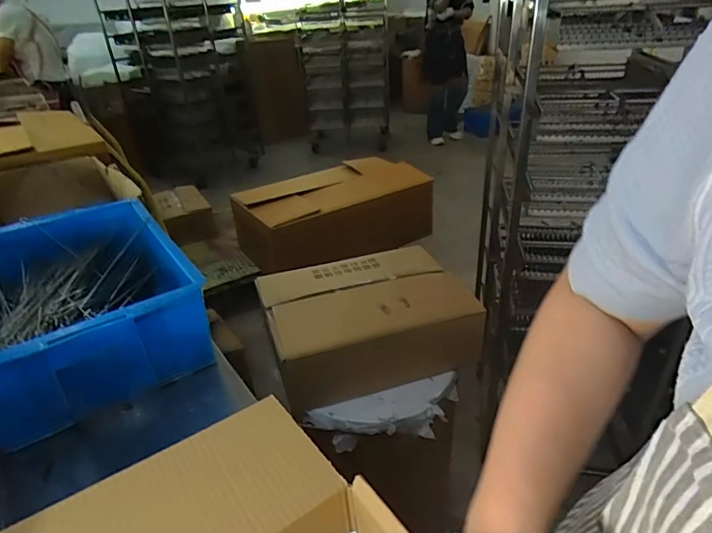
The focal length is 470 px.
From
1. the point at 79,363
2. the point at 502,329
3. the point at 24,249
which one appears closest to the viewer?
the point at 79,363

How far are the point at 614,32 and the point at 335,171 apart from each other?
0.883 meters

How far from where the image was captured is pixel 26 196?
4.137 feet

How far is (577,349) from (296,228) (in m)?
1.052

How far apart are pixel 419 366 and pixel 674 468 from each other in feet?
2.381

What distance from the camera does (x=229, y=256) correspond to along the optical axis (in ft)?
7.359

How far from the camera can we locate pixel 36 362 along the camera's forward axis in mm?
540

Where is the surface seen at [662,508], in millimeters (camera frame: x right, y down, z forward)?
(126, 100, 193)

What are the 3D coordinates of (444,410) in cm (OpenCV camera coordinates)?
(16.3, 26.6, 86.3)

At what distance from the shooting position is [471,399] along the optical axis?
154.4cm

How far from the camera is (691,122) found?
0.706 ft

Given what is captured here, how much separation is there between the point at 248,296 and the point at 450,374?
49.18 inches

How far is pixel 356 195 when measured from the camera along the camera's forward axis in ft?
4.691

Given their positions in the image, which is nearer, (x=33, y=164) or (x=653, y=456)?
(x=653, y=456)

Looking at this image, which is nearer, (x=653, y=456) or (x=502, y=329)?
(x=653, y=456)

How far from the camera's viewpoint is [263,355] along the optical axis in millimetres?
1996

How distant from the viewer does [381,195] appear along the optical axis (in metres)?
1.442

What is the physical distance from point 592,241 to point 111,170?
3.742 feet

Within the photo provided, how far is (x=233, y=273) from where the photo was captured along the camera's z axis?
6.618 feet

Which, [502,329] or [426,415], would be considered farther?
[502,329]

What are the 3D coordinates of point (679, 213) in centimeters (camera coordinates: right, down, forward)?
(14.7, -2.4, 21.3)

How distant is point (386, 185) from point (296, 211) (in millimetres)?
311

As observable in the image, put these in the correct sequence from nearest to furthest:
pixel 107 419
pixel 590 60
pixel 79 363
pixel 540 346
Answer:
pixel 540 346, pixel 79 363, pixel 107 419, pixel 590 60
